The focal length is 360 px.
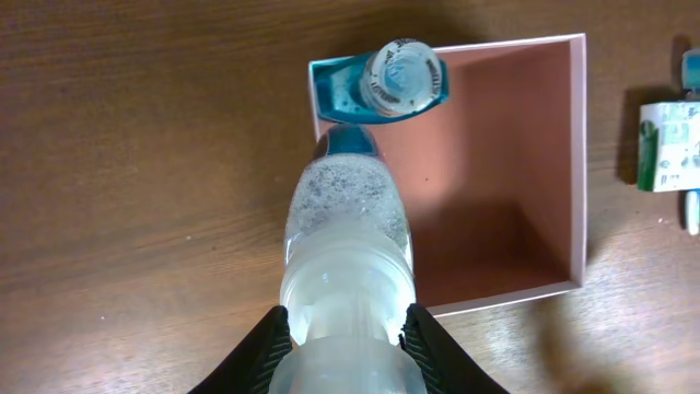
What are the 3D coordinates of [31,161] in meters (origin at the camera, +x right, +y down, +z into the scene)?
(-0.275, -0.031, 0.302)

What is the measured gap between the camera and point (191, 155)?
31.6 centimetres

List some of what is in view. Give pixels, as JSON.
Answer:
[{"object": "clear bottle", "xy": [349, 231]}]

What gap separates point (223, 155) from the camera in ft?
1.046

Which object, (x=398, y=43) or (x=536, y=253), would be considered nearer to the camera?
(x=398, y=43)

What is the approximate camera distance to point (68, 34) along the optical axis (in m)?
0.289

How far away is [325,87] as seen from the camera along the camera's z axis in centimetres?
19.3

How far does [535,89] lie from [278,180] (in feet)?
0.786

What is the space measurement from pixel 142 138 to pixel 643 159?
47.6cm

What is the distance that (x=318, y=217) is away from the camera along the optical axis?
121 millimetres

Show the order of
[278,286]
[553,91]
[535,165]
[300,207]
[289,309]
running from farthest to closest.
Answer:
[278,286] > [535,165] > [553,91] > [300,207] > [289,309]

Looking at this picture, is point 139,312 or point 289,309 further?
point 139,312

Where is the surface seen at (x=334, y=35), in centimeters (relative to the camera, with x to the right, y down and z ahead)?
(-1.5, -14.3, 31.2)

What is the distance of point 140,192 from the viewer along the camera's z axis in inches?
12.45

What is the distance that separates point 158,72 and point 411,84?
24.8 cm

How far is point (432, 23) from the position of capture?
319 mm

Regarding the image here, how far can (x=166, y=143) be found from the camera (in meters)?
0.312
